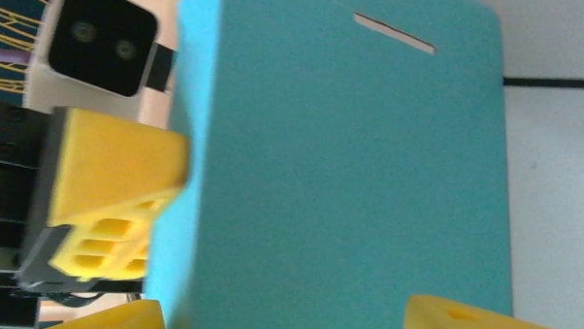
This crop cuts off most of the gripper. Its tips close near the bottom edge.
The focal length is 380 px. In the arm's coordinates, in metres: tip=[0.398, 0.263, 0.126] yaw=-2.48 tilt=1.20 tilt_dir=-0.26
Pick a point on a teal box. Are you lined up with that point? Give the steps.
Teal box: pixel (345, 193)
Going straight down, the gripper lands at: (287, 317)
Gap right in the picture ≈ 0.004 m
Gap up in the picture ≈ 0.033 m
Picture right, in the arm's axes = (cos(yaw), sin(yaw)) = (cos(-2.48), sin(-2.48)) = (-0.789, -0.614)
Picture up, in the arm's axes = (-sin(yaw), cos(yaw)) = (0.614, -0.789)
Move = gap right · picture right + gap up · picture up = 0.004 · (-0.789, -0.614) + 0.033 · (0.614, -0.789) = (0.017, -0.028) m
New position = tip + move = (0.398, 0.263) + (0.017, -0.028) = (0.415, 0.235) m
Length of the move = √(0.017² + (-0.028)²) = 0.033 m
Lined up (within 0.02 m)? 0.033 ≥ 0.02, so no
